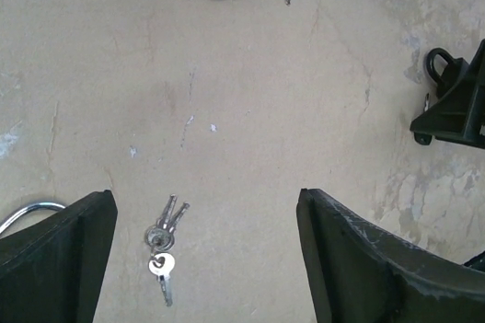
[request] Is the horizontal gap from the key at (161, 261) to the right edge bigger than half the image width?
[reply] Yes
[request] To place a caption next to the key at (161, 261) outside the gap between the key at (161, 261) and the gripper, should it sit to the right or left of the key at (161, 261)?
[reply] Left
